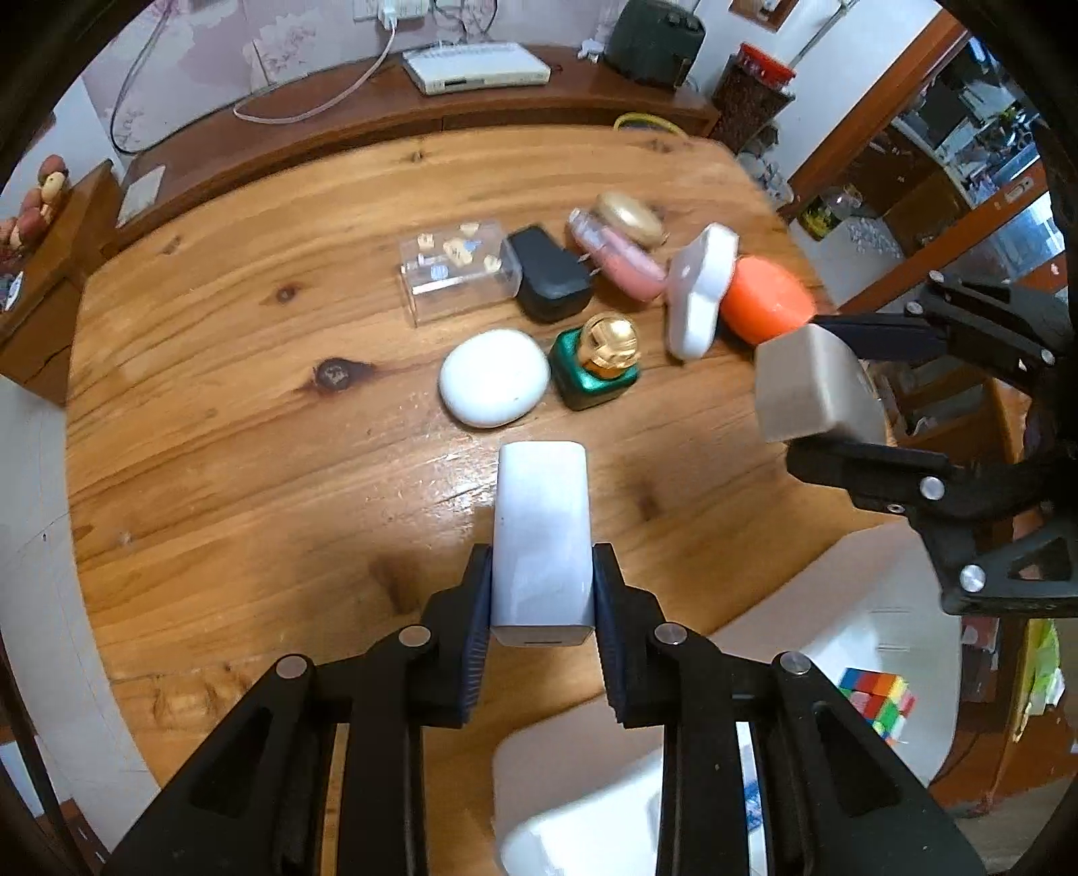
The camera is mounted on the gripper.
width of the gold cap near (608, 351) in scene: 0.028 meters
sensor-to-gold cap near (608, 351) distance: 0.183 meters
